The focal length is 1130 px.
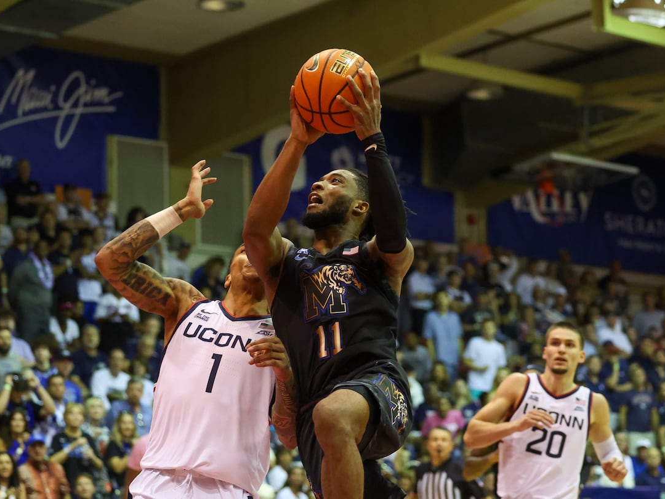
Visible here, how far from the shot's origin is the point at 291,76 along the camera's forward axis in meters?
16.5

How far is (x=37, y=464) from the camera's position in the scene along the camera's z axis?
439 inches

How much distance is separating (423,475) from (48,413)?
4021 mm

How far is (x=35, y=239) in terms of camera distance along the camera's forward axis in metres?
14.5

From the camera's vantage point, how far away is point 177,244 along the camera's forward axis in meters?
17.0

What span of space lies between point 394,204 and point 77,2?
859 centimetres

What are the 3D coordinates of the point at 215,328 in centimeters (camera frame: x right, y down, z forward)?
(-60, 40, 577)

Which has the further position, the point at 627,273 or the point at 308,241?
the point at 627,273

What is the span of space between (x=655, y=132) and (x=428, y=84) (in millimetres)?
4128

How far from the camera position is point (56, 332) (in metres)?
13.9

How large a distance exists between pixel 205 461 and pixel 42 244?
31.0 feet

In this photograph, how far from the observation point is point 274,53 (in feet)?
55.2

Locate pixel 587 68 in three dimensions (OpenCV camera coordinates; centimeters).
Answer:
(440, -313, 1959)

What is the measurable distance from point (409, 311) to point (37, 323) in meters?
6.26

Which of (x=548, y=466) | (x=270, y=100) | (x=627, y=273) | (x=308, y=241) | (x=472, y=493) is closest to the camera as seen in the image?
(x=548, y=466)

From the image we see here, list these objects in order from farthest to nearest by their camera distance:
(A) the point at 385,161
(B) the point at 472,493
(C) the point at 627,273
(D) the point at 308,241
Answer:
(C) the point at 627,273
(D) the point at 308,241
(B) the point at 472,493
(A) the point at 385,161

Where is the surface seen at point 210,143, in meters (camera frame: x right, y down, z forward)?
(-1.95, -1.69, 18.04)

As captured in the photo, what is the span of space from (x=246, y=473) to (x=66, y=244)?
9796mm

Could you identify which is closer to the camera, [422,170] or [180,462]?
[180,462]

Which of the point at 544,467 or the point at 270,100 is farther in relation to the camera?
the point at 270,100

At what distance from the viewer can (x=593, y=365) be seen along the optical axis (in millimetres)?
17789

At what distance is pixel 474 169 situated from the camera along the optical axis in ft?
71.0

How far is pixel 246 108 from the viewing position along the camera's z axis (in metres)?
17.3
